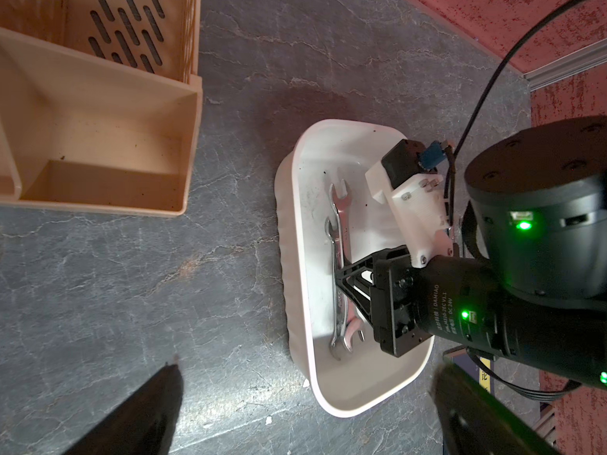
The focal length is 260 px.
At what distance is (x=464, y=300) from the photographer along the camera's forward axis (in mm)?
169

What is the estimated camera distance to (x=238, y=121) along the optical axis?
0.843 ft

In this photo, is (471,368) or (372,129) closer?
(372,129)

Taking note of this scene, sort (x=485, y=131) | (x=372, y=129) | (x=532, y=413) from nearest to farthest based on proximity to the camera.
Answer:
(x=372, y=129)
(x=485, y=131)
(x=532, y=413)

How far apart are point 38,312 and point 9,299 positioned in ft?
0.05

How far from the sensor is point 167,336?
0.722ft

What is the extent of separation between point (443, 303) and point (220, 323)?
185 millimetres

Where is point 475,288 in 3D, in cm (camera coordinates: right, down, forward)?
(11.1, 3.7, 16.7)

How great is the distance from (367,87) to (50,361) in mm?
398

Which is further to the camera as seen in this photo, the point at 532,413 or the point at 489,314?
the point at 532,413

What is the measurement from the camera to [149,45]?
0.22 metres

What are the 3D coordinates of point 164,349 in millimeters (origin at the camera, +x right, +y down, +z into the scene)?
(-114, 94, 219)

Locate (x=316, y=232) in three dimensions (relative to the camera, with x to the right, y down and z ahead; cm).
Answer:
(1.5, 0.5, 29.4)

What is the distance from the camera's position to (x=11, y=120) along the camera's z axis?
13.1cm

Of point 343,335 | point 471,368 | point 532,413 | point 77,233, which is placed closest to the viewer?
point 77,233

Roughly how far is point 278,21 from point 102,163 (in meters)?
0.22

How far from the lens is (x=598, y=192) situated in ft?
0.32

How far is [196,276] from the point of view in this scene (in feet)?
0.76

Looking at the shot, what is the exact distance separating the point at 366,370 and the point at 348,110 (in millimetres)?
284

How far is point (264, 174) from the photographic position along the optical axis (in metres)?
0.27

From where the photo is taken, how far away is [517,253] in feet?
0.41

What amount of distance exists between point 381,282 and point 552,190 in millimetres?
121

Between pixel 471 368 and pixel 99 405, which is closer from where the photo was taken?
pixel 99 405
